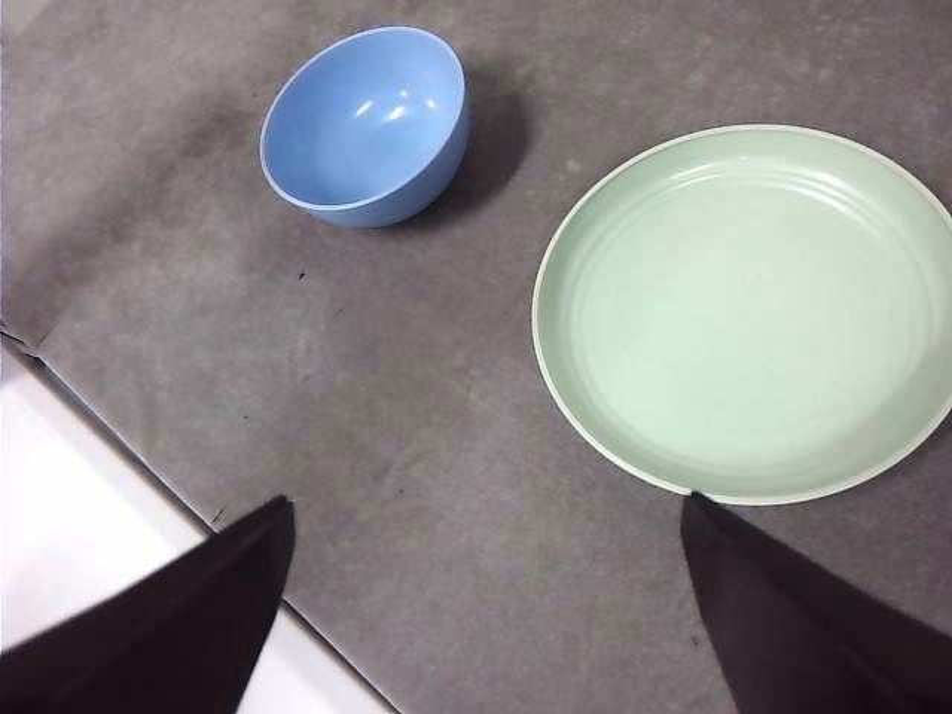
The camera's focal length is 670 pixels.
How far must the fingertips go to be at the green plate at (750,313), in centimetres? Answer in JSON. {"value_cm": 25.9}
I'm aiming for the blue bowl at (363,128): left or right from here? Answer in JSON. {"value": "left"}
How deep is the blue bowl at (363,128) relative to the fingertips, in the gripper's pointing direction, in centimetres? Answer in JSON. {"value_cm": 38.6}
